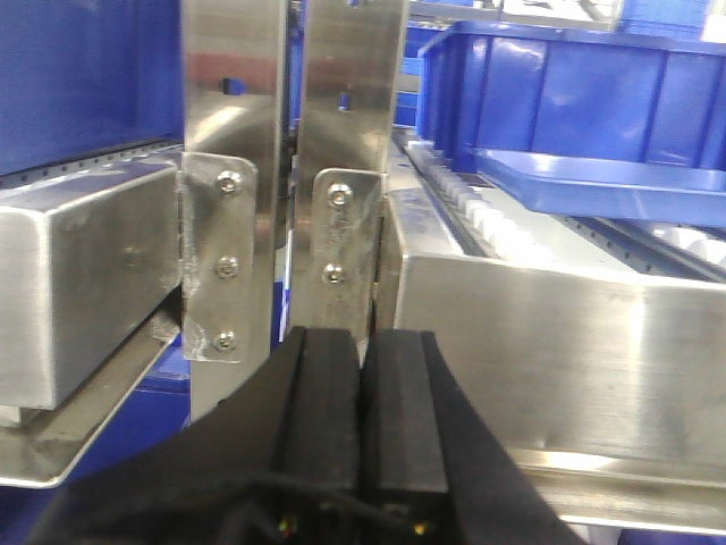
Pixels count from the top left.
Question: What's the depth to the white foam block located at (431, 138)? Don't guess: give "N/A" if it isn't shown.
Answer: N/A

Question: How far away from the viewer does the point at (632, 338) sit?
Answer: Estimated at 20.2 cm.

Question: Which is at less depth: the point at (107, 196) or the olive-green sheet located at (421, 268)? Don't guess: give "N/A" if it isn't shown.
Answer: N/A

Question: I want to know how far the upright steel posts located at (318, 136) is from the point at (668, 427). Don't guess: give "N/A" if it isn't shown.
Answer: Just about 19.4 cm.

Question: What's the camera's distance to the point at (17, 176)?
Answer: Roughly 38.3 cm from the viewpoint.

